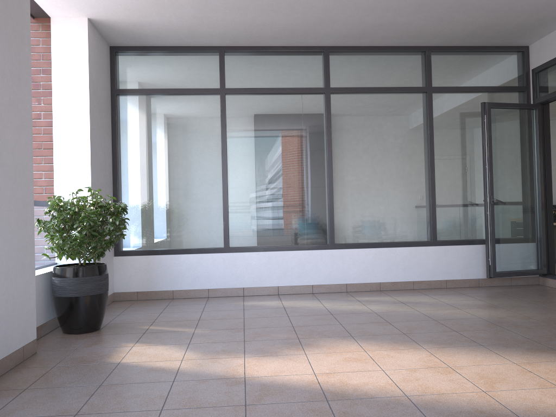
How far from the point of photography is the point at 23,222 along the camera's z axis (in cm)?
322

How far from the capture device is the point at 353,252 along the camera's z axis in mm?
5631

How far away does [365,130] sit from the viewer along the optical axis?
573cm

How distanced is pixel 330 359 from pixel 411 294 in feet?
8.47

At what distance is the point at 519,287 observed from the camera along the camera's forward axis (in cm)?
562

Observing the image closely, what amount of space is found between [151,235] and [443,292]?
337 cm

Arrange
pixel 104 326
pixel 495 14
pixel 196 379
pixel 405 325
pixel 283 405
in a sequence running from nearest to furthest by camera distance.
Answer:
pixel 283 405 < pixel 196 379 < pixel 405 325 < pixel 104 326 < pixel 495 14

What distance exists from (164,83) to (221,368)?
146 inches

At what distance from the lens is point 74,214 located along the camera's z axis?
3.85 m

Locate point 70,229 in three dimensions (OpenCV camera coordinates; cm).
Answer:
(-169, 17, 393)

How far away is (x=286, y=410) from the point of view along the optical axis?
2.25m

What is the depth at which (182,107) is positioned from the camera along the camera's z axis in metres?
5.57

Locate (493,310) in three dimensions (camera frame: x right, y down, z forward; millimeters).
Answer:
(1950, 927, 4362)

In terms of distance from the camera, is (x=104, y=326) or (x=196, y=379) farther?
(x=104, y=326)

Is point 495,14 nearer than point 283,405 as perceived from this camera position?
No

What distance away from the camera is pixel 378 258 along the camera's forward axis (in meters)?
5.65

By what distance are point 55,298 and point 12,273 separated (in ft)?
2.87

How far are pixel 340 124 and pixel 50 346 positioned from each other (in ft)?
12.5

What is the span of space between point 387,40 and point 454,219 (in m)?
2.25

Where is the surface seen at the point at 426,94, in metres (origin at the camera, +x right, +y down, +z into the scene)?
(1.79, -1.37, 5.79)

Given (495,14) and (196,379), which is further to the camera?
(495,14)

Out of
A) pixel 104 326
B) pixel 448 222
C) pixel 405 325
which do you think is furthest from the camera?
pixel 448 222

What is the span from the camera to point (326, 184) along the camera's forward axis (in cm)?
568
